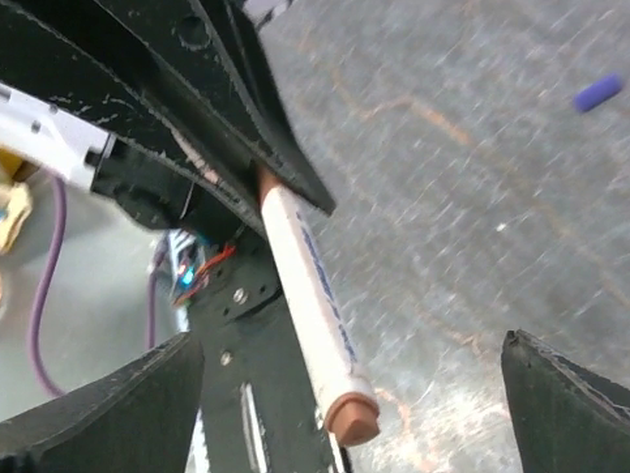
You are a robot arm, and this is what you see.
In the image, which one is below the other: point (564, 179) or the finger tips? The finger tips
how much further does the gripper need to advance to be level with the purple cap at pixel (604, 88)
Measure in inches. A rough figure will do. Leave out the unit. 10
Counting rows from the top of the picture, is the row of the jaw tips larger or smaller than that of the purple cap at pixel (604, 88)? Larger
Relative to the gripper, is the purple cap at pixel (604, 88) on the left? No
